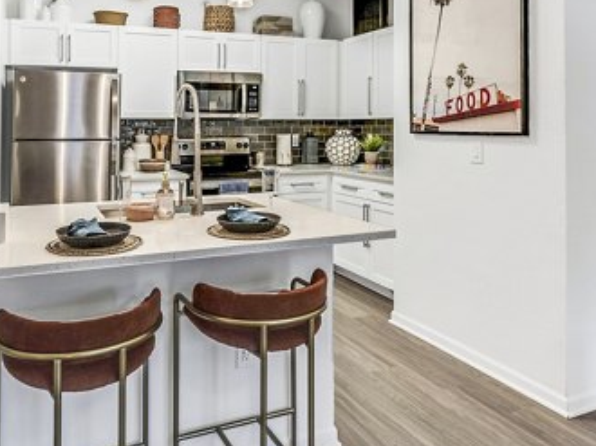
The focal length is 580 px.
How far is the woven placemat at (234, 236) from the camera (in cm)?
195.8
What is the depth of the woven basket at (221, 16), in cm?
502.5
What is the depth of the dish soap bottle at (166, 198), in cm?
229.5
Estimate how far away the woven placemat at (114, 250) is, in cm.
172.2
